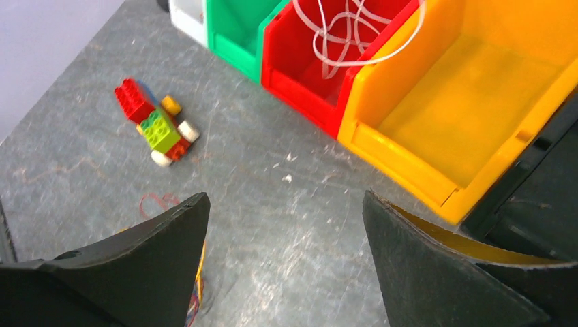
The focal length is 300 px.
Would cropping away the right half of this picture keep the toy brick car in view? yes
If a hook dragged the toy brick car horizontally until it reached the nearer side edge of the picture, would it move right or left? left
